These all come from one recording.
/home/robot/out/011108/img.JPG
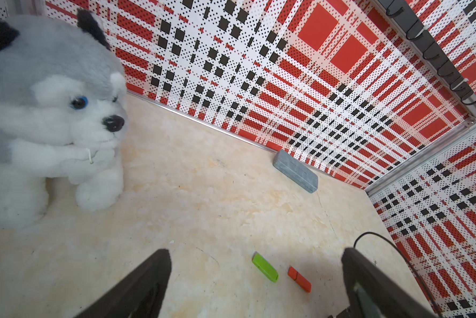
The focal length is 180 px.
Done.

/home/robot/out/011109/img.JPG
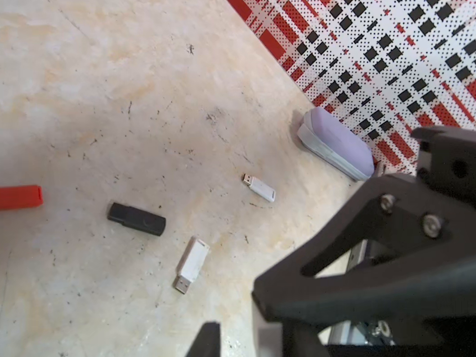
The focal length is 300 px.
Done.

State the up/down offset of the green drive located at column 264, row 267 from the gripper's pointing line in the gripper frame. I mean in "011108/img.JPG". The green drive located at column 264, row 267 is 24.7 centimetres down.
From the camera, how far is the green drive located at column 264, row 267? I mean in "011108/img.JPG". I'd say 34.5 centimetres.
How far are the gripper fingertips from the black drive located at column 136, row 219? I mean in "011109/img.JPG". My estimate: 23.0 centimetres.
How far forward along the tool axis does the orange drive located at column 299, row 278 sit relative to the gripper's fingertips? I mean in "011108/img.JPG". 16.2 centimetres along the approach axis.
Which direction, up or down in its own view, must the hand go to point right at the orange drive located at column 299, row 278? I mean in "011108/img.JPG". Down, in the image.
